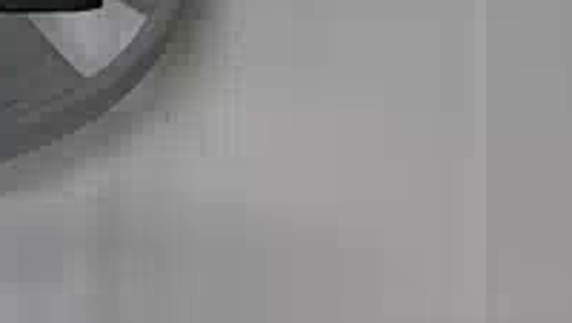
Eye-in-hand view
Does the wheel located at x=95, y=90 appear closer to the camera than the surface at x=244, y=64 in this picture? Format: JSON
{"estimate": true}
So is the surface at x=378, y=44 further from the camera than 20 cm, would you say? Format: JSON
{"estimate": true}
